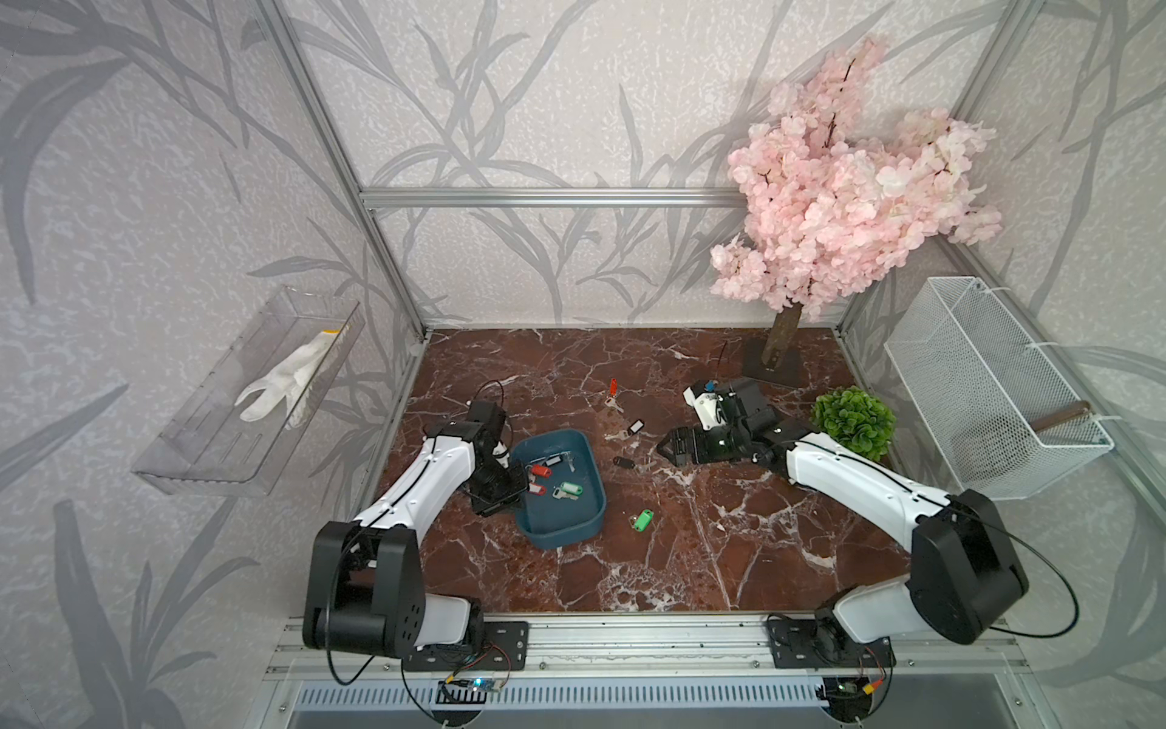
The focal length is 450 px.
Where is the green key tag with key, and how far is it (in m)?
(641, 523), 0.888 m
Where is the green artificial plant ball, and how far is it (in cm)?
(854, 417), 87.7 cm
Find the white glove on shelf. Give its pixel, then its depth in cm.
(294, 380), 64.4 cm
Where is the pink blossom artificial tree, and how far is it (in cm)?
(835, 192), 62.9 cm
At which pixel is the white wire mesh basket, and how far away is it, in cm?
(1012, 431), 61.7 cm
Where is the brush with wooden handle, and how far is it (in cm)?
(1085, 408), 60.6 cm
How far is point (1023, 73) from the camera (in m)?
0.739
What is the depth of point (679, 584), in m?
0.819
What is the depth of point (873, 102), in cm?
84.6
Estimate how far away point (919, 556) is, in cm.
44.5
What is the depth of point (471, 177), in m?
0.947
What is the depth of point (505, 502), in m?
0.757
